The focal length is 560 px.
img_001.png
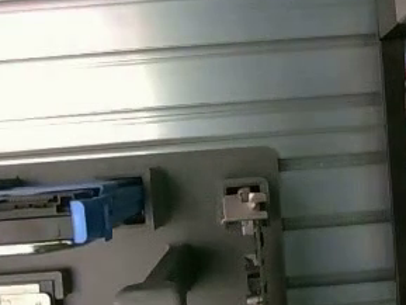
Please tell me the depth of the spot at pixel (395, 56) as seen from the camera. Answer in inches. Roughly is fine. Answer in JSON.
{"value_in": 14}
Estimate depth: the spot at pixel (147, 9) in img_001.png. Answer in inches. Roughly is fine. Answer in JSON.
{"value_in": 15}
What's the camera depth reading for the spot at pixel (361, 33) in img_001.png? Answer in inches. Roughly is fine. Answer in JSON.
{"value_in": 14}
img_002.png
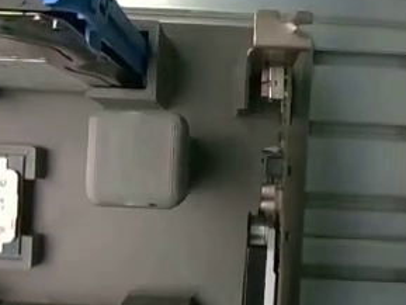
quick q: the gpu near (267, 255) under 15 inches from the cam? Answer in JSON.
{"value": true}
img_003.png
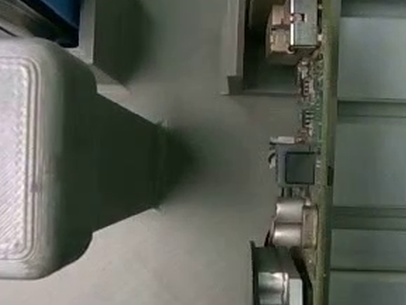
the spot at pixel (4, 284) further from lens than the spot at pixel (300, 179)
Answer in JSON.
{"value": true}
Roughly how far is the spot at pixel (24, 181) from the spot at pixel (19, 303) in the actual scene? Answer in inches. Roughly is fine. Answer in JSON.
{"value_in": 6}
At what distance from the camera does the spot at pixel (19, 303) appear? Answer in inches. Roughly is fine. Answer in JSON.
{"value_in": 8}
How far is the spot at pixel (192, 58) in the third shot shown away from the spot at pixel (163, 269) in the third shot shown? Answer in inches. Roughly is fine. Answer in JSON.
{"value_in": 3}
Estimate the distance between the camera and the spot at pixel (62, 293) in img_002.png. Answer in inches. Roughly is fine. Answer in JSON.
{"value_in": 12}
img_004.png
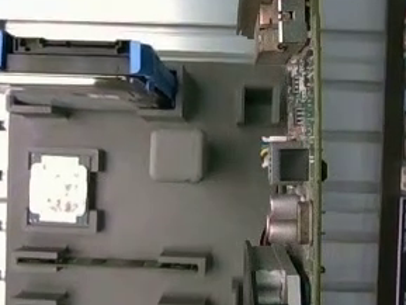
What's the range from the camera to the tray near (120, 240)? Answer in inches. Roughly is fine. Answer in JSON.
{"value_in": 17}
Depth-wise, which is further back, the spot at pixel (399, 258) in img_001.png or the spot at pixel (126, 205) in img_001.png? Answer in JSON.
{"value": "spot at pixel (399, 258) in img_001.png"}
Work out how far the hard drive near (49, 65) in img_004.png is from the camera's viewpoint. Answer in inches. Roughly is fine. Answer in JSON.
{"value_in": 12}
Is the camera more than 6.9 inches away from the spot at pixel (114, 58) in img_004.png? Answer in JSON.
{"value": true}
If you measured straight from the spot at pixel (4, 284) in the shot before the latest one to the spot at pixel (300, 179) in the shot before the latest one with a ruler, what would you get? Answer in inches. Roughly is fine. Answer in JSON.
{"value_in": 5}
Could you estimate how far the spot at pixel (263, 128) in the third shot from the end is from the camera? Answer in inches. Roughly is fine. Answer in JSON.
{"value_in": 12}
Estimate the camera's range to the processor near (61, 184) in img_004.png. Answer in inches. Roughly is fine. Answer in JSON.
{"value_in": 17}
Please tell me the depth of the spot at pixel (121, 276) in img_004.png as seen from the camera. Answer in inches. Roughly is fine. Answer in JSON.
{"value_in": 17}
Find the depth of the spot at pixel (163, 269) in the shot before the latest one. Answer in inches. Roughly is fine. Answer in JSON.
{"value_in": 8}
